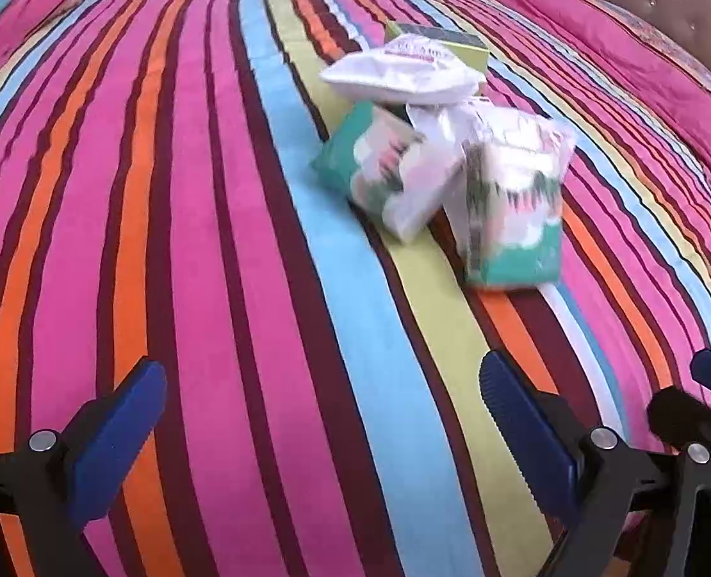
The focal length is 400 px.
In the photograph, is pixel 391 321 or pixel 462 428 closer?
pixel 462 428

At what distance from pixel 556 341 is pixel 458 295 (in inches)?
2.32

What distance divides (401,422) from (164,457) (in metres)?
0.093

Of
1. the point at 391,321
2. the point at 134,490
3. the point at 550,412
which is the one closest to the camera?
the point at 550,412

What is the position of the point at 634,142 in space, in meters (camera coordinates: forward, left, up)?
(0.364, -0.342, 0.164)

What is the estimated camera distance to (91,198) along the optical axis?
0.608 ft

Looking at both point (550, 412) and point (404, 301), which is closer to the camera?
point (550, 412)

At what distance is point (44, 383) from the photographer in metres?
0.126

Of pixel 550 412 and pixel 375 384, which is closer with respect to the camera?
pixel 550 412

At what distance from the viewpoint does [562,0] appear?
619 mm

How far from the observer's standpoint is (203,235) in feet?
0.606

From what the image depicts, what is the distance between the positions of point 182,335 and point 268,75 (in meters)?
0.235

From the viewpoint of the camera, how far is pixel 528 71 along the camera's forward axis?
413 mm

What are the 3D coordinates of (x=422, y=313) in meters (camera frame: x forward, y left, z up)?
(0.181, -0.031, -0.012)

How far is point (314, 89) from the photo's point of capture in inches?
11.10

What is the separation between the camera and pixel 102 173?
0.196 m

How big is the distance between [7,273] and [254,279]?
0.456 ft

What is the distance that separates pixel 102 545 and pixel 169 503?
0.117 feet

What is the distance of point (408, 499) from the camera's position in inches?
5.38

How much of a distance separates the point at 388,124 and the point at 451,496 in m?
0.180

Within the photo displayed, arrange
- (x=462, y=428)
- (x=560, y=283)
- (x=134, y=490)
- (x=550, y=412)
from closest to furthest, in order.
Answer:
(x=550, y=412)
(x=134, y=490)
(x=462, y=428)
(x=560, y=283)

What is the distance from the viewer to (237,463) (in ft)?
0.434

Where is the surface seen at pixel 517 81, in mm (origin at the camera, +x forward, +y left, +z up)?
(376, -189, 229)
